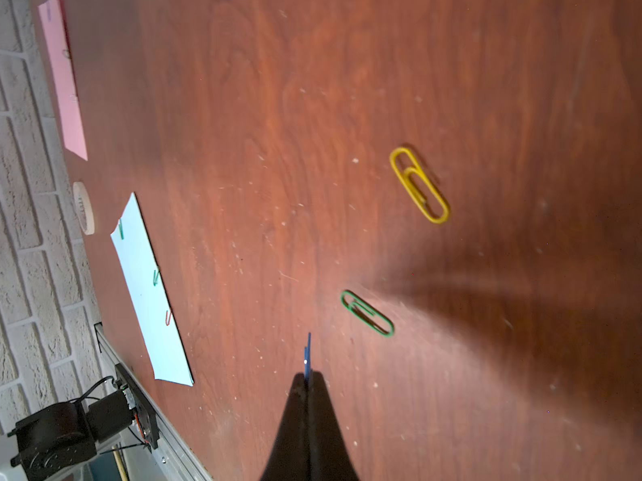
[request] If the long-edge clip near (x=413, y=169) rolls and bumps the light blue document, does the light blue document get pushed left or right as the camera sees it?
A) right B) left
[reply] B
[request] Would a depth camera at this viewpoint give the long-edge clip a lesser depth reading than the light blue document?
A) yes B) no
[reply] A
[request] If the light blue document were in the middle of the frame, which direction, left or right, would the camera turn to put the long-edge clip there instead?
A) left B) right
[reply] B
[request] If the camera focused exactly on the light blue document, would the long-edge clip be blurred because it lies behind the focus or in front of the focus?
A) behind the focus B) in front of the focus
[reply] B
